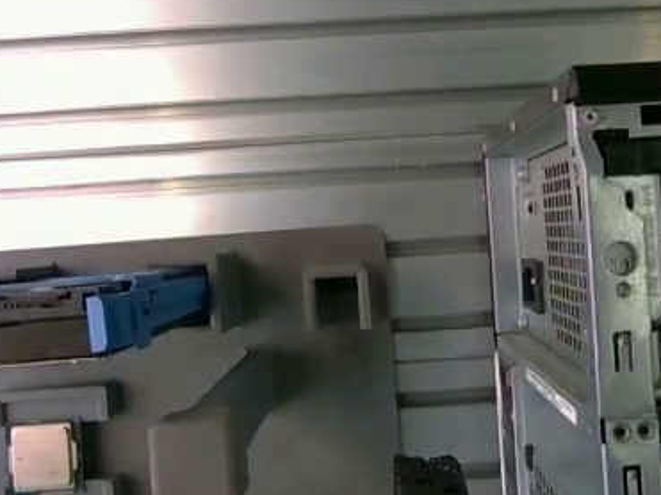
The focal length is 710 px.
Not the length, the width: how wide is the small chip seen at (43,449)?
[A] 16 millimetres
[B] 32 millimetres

B

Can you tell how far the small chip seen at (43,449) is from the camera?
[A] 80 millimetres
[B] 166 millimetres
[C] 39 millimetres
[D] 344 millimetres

D

